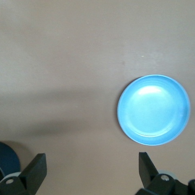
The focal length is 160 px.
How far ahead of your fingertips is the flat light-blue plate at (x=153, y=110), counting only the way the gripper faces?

About 10.9 in.

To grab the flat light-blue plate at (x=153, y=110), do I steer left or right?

Confirmed: right.

